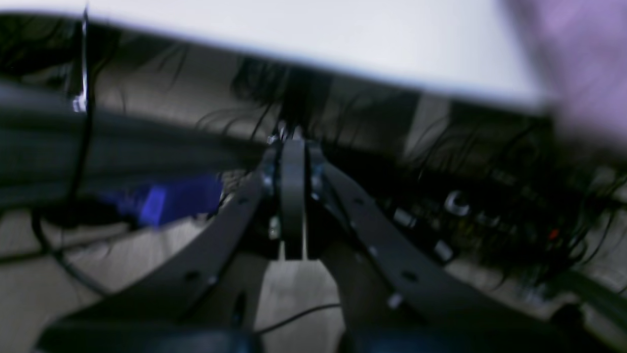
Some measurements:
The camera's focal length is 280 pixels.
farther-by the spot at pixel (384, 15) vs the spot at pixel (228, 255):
9.4 centimetres
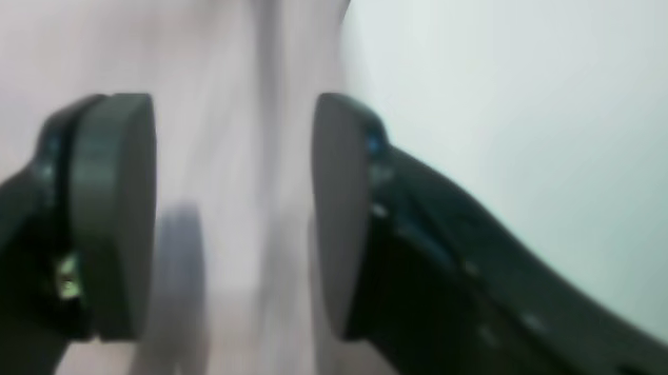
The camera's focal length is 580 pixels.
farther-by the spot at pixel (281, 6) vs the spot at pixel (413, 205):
9.3 centimetres
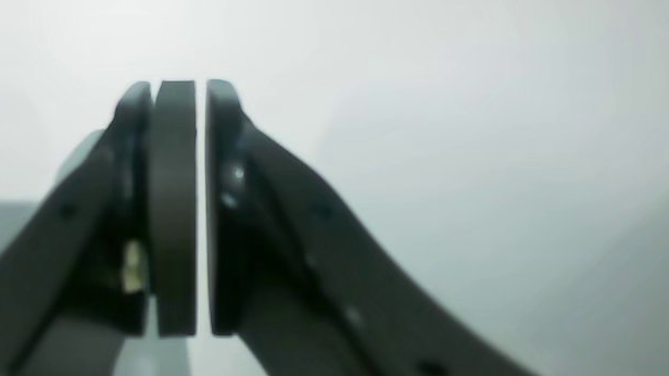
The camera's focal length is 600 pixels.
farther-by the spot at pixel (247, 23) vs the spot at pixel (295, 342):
7.4 centimetres
